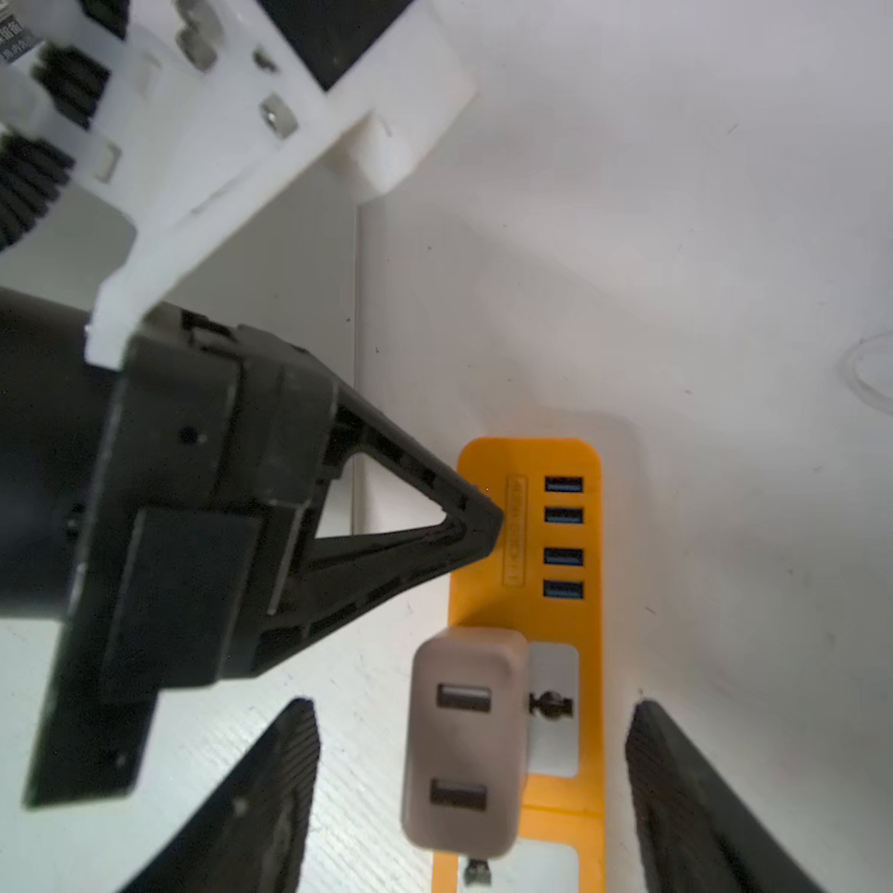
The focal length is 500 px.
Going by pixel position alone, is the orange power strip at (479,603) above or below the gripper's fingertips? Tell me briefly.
In the picture, the orange power strip at (479,603) is above the gripper's fingertips.
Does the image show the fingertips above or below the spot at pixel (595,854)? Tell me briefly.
In the image, the fingertips are above the spot at pixel (595,854).
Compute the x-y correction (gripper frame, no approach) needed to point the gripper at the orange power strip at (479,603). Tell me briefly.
The gripper should go 0.6 cm right and 2.9 cm down.
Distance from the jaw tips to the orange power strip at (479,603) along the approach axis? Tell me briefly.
6.3 cm or so.
